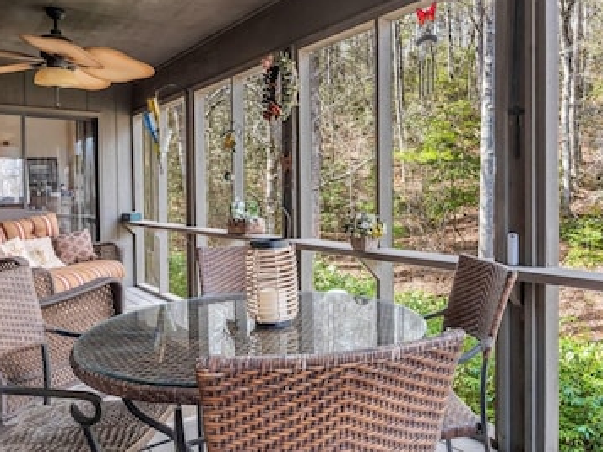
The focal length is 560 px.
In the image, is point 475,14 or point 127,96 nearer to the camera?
point 475,14

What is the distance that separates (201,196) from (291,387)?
16.7 feet

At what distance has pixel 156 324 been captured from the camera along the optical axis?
200 cm

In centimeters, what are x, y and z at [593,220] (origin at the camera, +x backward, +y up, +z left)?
(-443, 5, -245)

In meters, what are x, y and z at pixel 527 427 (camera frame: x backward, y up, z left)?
(-2.46, -0.91, -1.02)

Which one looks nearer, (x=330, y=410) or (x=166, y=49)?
(x=330, y=410)

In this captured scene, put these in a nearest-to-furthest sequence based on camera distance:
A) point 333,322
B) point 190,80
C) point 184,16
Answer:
point 333,322 < point 184,16 < point 190,80

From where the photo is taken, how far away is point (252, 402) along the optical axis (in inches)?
37.6

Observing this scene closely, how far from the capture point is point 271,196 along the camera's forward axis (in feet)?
19.9

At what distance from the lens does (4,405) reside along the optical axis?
7.73 ft

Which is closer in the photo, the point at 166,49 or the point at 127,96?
the point at 166,49

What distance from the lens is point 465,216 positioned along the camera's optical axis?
6532mm

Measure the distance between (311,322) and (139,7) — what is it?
3.71 metres

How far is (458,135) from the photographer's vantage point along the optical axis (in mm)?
6334

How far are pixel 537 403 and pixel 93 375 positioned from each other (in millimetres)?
1882

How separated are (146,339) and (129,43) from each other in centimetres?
467

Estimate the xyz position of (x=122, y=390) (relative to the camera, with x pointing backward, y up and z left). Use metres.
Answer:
(-1.43, -0.39, 0.42)

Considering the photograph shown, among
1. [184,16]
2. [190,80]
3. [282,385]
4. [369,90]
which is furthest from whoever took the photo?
[369,90]

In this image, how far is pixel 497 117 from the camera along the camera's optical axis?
2520 mm

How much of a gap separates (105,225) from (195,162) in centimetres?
231

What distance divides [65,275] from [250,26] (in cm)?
267

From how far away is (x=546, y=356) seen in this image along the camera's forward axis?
7.95ft

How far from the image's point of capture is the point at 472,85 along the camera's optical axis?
244 inches
